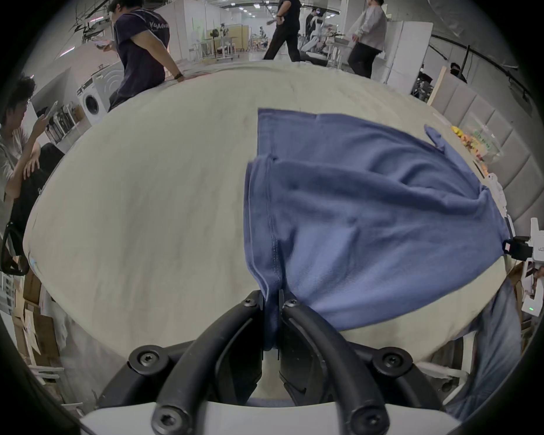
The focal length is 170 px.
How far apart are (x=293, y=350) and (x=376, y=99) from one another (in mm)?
632

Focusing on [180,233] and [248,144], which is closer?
[180,233]

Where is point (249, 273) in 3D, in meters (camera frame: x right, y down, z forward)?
(-0.017, 0.043, 0.122)

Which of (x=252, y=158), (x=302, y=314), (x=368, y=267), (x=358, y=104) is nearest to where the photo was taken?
(x=302, y=314)

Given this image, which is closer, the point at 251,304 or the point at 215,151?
the point at 251,304

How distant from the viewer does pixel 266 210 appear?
144mm

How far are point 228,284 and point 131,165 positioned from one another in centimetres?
23.4

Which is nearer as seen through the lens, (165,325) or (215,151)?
(165,325)

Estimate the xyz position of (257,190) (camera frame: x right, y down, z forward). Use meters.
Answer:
(-0.013, -0.025, 0.152)

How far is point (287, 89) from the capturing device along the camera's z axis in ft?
1.075

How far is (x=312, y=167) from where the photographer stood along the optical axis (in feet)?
0.532

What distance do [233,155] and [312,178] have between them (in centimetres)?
9.8

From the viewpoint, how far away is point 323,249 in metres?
0.130

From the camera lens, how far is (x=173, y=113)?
27.0 centimetres

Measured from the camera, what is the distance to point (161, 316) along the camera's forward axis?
3.93 inches

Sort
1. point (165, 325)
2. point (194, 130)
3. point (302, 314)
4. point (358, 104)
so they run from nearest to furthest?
point (302, 314) → point (165, 325) → point (194, 130) → point (358, 104)

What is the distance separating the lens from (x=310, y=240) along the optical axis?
0.136m

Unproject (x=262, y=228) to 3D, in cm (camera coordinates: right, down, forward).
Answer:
(-0.8, 0.9, 13.5)

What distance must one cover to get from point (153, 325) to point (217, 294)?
0.067m

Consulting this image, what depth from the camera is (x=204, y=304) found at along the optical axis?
0.356 feet

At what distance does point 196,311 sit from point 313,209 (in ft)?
0.430

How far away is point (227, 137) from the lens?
0.211 metres

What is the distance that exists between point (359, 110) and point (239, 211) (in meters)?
0.359
